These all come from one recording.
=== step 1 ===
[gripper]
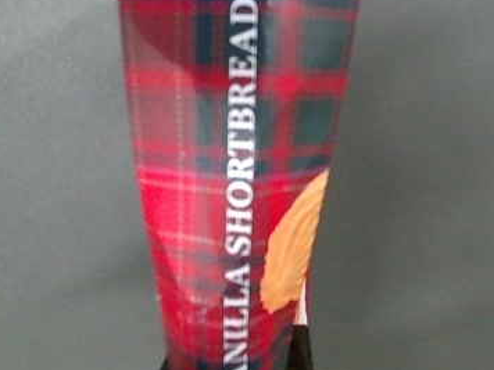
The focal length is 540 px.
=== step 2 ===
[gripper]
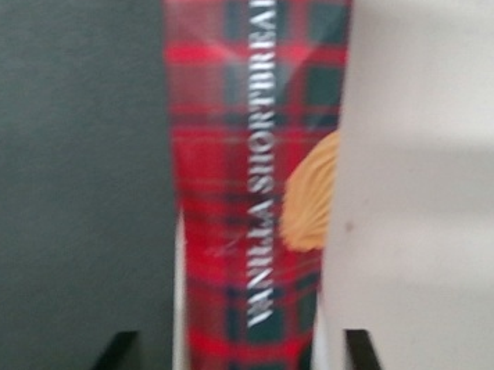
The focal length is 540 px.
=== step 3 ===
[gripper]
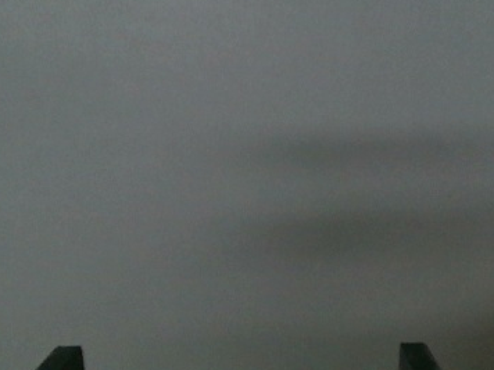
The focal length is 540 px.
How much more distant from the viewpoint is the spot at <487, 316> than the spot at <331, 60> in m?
Approximately 0.087 metres.
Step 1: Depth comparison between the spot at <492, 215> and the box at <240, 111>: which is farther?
The spot at <492, 215>.
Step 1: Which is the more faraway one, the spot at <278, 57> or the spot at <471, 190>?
The spot at <471, 190>.
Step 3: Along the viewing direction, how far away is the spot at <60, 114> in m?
Approximately 0.516 metres.
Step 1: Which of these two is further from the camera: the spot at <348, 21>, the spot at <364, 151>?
The spot at <364, 151>.
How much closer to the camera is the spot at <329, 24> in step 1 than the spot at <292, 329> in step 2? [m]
0.043 metres.
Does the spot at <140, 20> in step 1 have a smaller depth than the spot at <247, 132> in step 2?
Yes.
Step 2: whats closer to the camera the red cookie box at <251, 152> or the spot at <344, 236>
The red cookie box at <251, 152>.
